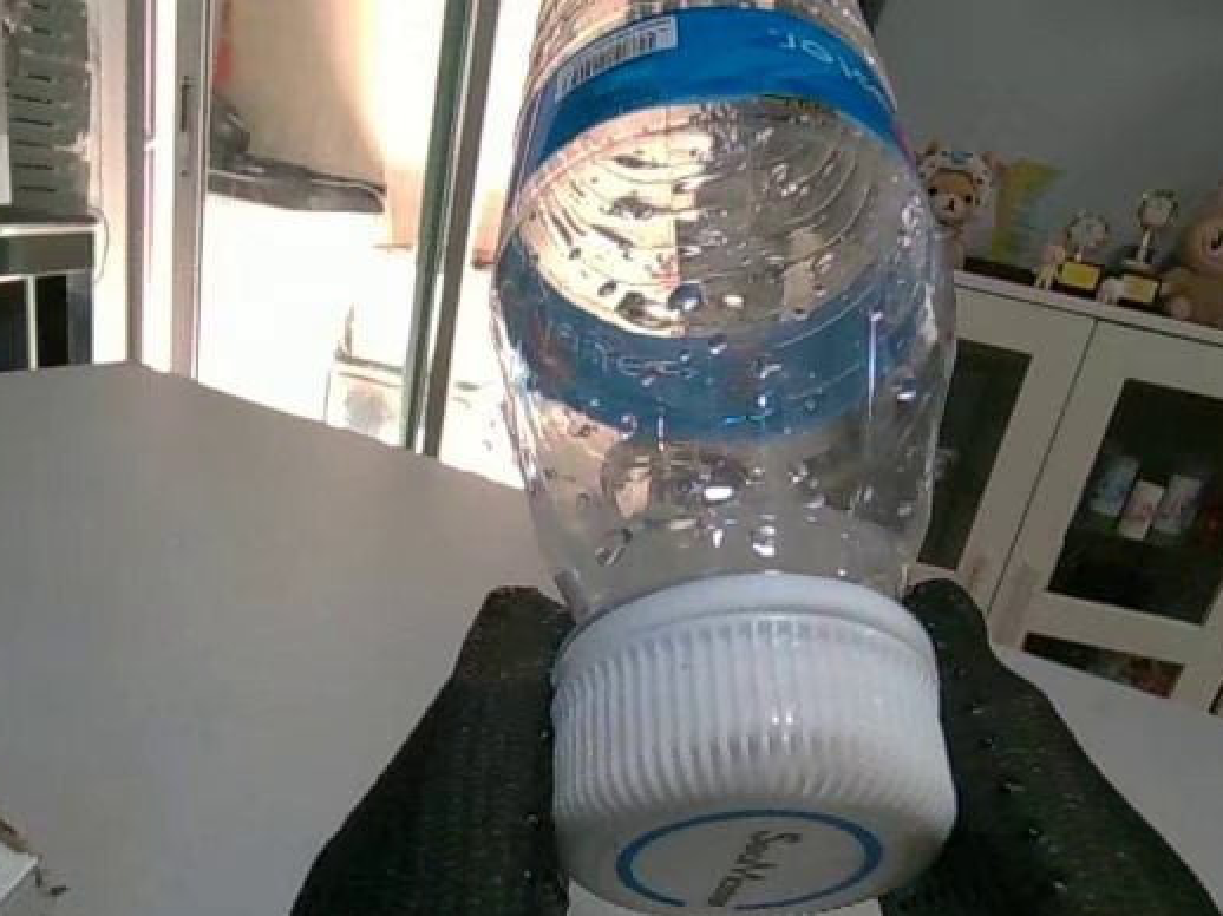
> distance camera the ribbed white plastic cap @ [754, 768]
Roughly 6.2 cm
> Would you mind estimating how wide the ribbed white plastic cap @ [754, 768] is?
Roughly 2.8 cm
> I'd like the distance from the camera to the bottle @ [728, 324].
Roughly 9.3 cm
